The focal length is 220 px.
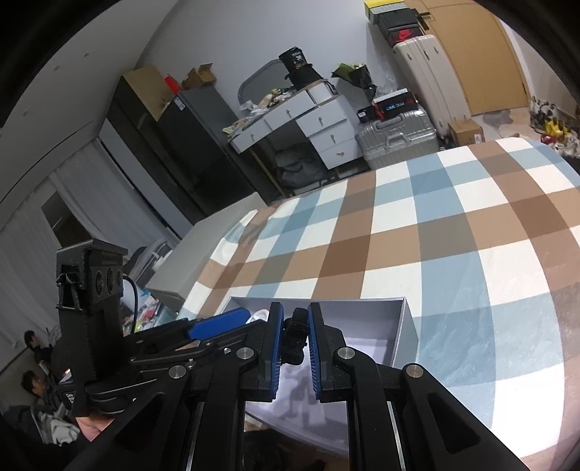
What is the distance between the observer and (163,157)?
2.087 metres

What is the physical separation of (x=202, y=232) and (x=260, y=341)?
25.61 inches

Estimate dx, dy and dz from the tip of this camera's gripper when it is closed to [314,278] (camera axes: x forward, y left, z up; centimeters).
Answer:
(15.6, -2.2, 0.2)

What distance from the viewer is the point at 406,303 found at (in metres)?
0.118

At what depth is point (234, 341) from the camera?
13.9 cm

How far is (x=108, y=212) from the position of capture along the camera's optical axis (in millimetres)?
2364

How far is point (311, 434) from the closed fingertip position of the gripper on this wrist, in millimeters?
112

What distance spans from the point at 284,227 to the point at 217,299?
19.2 centimetres

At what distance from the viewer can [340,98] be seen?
1304 millimetres

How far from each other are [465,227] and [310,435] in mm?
252

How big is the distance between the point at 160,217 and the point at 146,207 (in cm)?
27.9

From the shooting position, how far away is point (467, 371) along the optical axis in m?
0.106

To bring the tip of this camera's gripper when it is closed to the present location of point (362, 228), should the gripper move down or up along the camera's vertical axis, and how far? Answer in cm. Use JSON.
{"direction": "up", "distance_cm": 6.9}

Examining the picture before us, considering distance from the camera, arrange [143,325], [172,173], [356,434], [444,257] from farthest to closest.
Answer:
[172,173] > [143,325] > [444,257] > [356,434]

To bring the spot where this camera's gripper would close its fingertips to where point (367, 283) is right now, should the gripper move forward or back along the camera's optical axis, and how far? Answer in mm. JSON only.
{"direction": "forward", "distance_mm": 99}

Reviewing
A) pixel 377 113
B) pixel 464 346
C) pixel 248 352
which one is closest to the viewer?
pixel 248 352

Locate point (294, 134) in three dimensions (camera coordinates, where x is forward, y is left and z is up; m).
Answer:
(1.879, 0.014, 1.085)

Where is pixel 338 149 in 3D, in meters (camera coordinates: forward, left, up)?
(1.492, -0.309, 0.746)

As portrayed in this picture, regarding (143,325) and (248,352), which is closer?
(248,352)

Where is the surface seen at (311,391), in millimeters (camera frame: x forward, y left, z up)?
(168, -14, -123)

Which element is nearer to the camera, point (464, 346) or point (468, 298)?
point (464, 346)

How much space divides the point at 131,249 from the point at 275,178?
2375 millimetres

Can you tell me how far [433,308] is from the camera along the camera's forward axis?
0.161 metres

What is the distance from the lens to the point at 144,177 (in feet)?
7.757

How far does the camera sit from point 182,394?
0.051m

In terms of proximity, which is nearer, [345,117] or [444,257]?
[444,257]

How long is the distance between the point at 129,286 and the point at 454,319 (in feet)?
4.444
